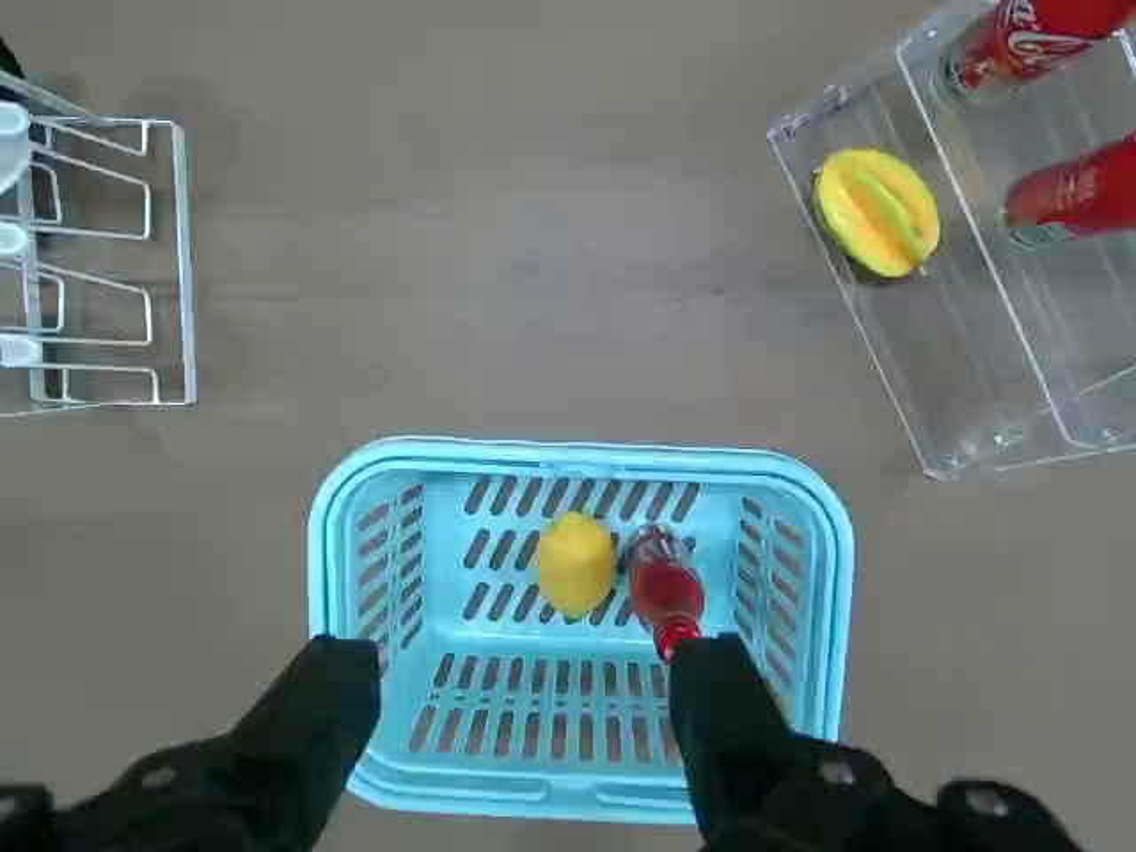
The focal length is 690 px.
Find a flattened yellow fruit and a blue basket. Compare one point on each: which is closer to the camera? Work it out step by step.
Flattened yellow fruit: at (875, 208), depth ≈ 48.9 cm
Blue basket: at (568, 460), depth ≈ 39.8 cm
Comparison: 39.8 < 48.9
Closer: blue basket
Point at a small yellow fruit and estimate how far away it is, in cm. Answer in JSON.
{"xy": [575, 563], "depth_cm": 52.7}
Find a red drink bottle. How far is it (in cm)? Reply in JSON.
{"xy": [664, 591], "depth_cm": 44.7}
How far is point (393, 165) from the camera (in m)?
0.55
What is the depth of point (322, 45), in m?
0.54
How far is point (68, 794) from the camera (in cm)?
62.8
